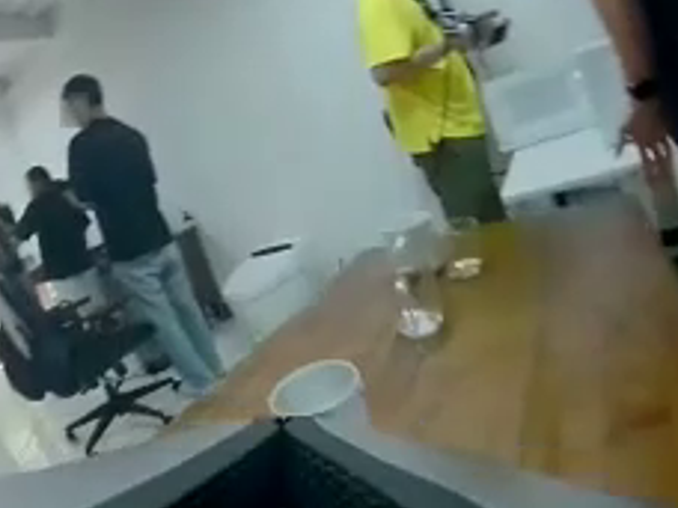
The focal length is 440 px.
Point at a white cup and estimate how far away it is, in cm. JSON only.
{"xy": [310, 390], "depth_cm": 36.0}
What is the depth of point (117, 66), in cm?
334.5
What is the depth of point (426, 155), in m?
1.592
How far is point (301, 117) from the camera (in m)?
2.543
